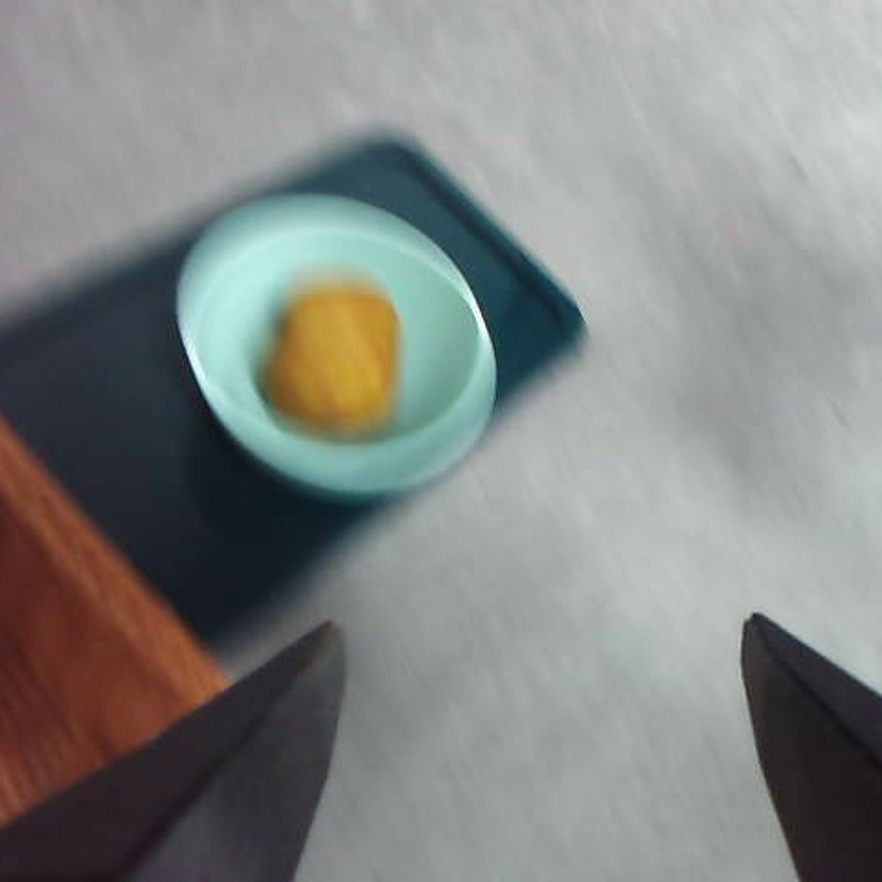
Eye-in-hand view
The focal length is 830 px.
which way does the tray located at column 517, row 296 need to move to get to the bowl located at column 223, row 368? left or right?
=> left
Does a forward translation of 70 cm carry the gripper's fingertips past the point level with the tray located at column 517, row 296? Answer yes or no.
=> yes
